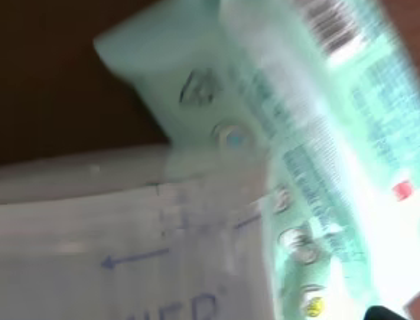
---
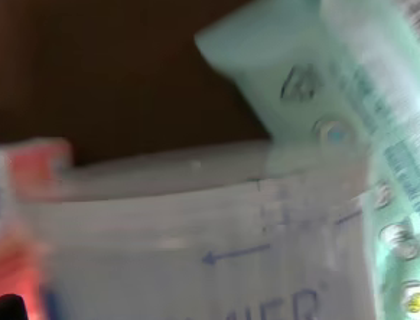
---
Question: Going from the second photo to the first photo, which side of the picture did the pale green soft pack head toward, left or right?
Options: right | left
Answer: left

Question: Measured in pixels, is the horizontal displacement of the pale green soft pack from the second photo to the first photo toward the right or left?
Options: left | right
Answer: left

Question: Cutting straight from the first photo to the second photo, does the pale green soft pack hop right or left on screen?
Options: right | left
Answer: right

